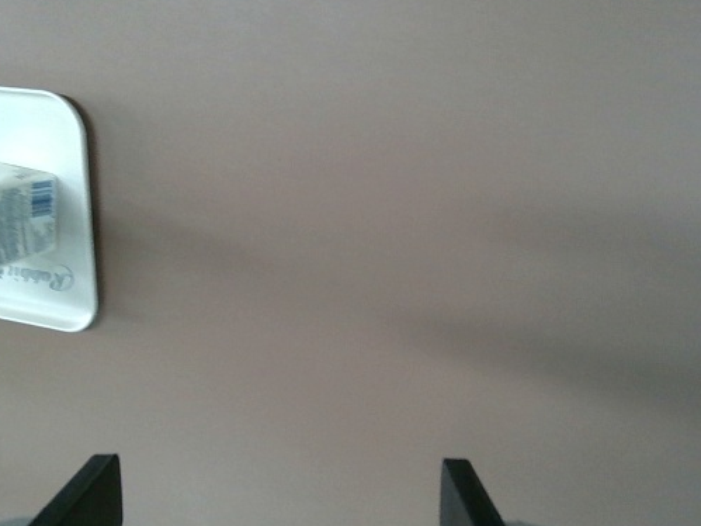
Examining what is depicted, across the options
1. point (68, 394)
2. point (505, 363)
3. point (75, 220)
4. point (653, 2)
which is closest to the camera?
point (653, 2)

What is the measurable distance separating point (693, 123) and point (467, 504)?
1.113ft

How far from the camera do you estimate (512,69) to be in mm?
371

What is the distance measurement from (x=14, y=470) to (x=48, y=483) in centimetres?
4.4

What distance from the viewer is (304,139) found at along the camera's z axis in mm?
412

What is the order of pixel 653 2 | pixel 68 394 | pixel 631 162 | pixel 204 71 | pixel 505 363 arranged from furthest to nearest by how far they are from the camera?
pixel 68 394 > pixel 505 363 > pixel 204 71 > pixel 631 162 > pixel 653 2

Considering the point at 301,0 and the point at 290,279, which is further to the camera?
the point at 290,279

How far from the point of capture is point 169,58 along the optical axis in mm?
412

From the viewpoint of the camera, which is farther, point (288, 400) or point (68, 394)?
point (68, 394)

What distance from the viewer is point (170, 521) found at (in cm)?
56.5

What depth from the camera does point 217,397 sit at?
0.502 m

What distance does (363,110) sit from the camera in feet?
1.303

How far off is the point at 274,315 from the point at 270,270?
0.041 meters

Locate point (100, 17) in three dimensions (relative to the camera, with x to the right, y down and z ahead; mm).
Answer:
(-194, -190, 412)

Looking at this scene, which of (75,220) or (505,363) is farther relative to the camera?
(75,220)

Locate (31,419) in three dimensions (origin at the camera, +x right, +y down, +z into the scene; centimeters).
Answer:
(-34.2, 16.8, 55.9)

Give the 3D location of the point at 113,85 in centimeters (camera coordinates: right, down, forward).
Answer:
(-19.0, -14.2, 42.6)

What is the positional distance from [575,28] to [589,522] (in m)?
0.392

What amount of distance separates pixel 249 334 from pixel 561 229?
0.266m

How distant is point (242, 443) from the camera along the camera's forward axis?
0.513 meters

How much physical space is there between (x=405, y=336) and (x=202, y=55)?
0.885 ft

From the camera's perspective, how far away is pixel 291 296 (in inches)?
17.89

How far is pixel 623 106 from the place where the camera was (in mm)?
365
